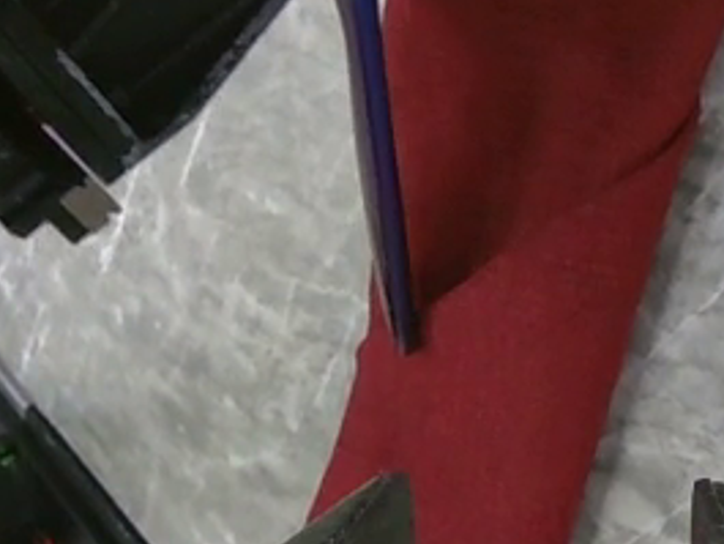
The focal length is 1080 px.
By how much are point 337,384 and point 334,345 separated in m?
0.014

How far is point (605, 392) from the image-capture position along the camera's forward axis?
0.266m

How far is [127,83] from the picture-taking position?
8.30 inches

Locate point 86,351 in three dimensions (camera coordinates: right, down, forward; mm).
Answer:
(-126, 38, 536)

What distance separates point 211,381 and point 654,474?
0.732ft

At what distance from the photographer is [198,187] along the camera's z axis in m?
0.426

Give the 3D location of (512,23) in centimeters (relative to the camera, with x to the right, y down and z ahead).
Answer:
(3.4, -5.6, 24.8)

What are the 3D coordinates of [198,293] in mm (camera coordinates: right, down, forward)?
(-62, 9, 441)

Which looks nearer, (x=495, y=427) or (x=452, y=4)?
(x=452, y=4)

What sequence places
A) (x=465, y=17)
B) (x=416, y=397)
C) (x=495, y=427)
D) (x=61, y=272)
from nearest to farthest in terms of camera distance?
(x=465, y=17), (x=495, y=427), (x=416, y=397), (x=61, y=272)

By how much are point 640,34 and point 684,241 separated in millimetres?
50

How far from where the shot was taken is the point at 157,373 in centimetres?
48.3

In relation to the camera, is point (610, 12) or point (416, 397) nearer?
point (610, 12)

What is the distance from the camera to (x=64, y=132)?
0.200 meters

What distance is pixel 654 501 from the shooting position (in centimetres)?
26.9

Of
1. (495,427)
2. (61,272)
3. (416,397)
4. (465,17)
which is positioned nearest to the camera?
(465,17)

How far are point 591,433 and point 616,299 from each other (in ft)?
0.132

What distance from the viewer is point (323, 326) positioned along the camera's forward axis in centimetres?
37.6

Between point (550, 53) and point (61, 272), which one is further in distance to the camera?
point (61, 272)

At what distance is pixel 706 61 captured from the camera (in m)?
0.227

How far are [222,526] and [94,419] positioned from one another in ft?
0.371

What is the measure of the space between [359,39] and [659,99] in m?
0.071

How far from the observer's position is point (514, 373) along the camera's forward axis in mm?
271
